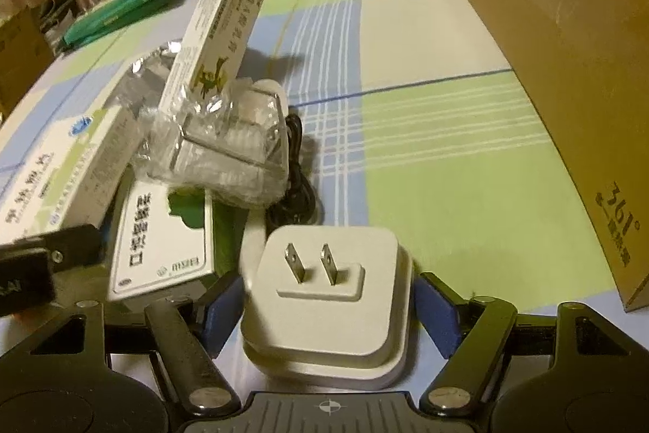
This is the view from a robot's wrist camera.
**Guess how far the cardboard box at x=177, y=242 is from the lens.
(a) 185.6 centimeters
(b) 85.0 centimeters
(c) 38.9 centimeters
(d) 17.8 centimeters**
d

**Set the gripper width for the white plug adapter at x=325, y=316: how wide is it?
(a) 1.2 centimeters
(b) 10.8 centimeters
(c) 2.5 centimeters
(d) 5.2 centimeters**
d

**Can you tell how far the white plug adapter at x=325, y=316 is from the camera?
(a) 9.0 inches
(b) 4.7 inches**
b

